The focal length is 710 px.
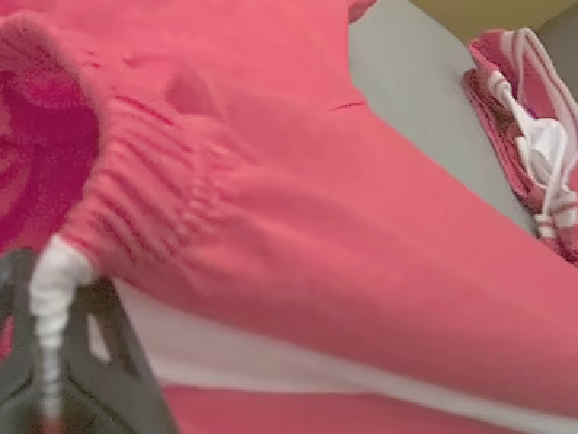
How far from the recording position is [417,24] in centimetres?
57.0

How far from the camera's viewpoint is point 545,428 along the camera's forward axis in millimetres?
202

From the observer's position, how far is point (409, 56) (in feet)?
1.628

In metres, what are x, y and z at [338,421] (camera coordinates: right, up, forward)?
(0.009, -0.042, 0.157)

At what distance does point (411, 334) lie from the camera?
0.152 meters

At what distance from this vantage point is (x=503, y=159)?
518 millimetres

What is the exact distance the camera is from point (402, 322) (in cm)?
14.9

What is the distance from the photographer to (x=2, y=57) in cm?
13.5

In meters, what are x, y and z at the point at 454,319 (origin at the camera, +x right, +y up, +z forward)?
(0.031, -0.021, 0.161)

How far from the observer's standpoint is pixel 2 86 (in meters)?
0.150

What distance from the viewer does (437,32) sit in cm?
60.2
